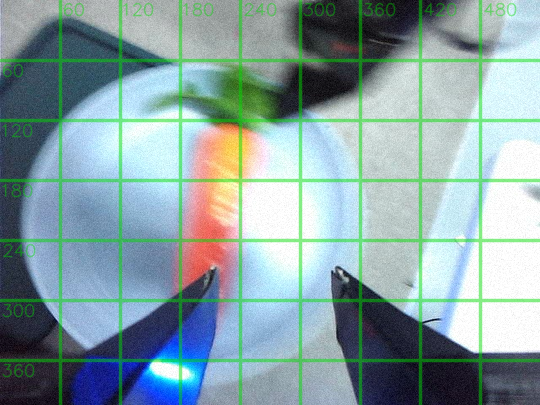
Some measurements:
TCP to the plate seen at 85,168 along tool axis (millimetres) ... 162
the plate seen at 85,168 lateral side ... left
